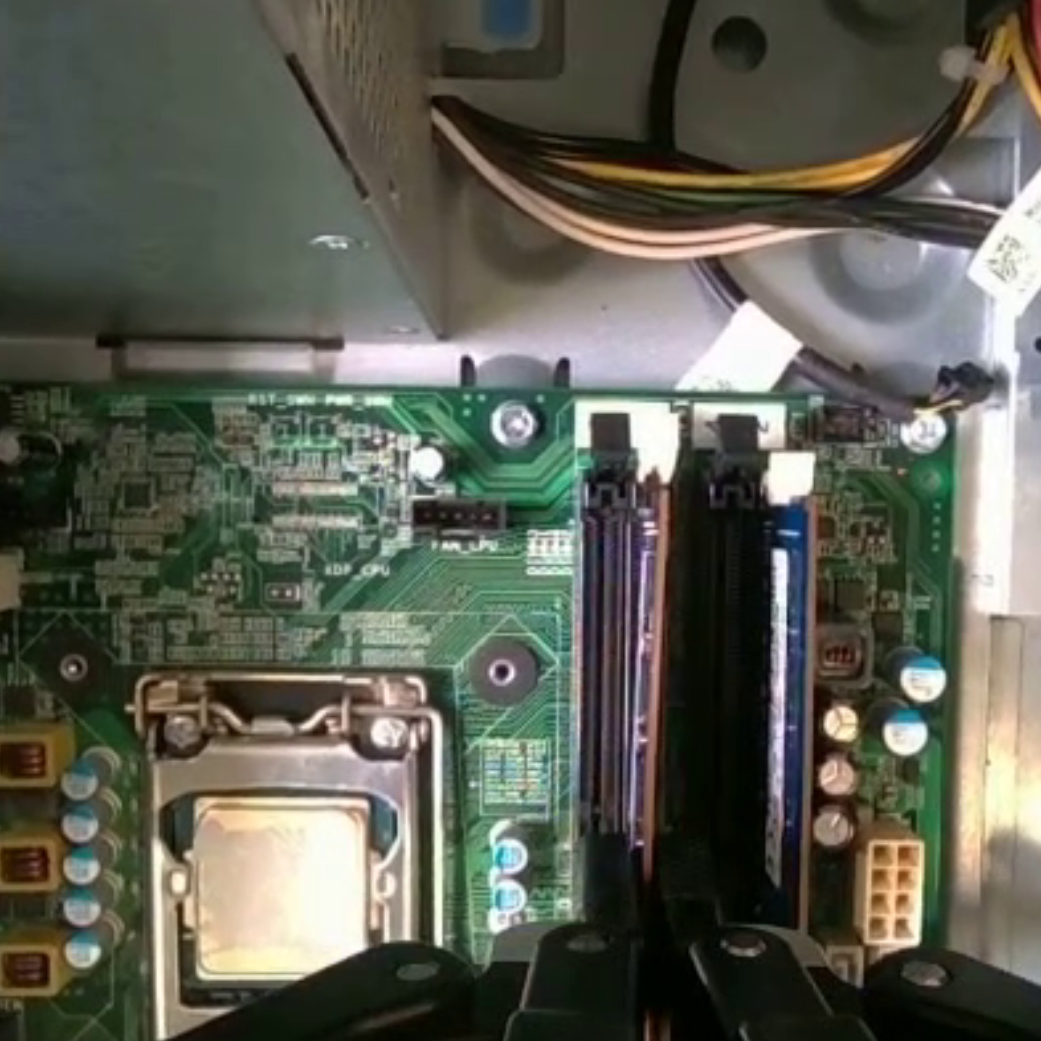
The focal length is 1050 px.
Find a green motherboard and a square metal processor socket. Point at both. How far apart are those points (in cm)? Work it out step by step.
Green motherboard: pixel (139, 700), depth ≈ 17.8 cm
Square metal processor socket: pixel (279, 864), depth ≈ 18.1 cm
Gap in the image plane ≈ 3.7 cm
Depth gap = 18.1 - 17.8 = 0.3 cm
Total distance = √(gap in the image plane² + depth gap²) = √(3.7² + 0.3²) = 3.7 cm
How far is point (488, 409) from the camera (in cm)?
18.3
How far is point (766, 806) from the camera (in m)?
0.165
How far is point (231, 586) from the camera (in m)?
0.183
